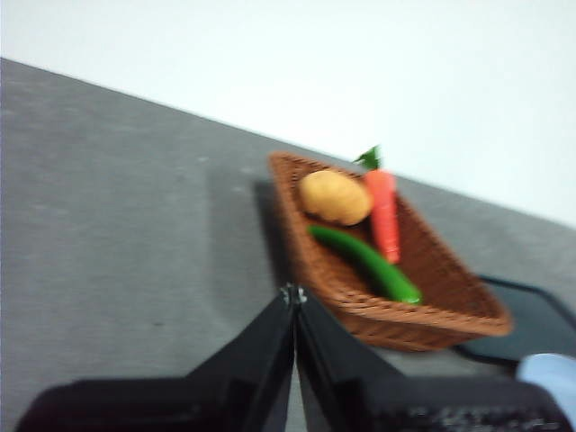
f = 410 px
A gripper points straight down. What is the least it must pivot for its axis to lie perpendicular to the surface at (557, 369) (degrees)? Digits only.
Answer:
43
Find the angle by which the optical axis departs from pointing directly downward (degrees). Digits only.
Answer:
64
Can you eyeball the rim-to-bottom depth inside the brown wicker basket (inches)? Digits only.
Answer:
2
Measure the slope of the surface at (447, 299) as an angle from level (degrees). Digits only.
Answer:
65
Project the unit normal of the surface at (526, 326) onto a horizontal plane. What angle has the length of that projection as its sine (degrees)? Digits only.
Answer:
1
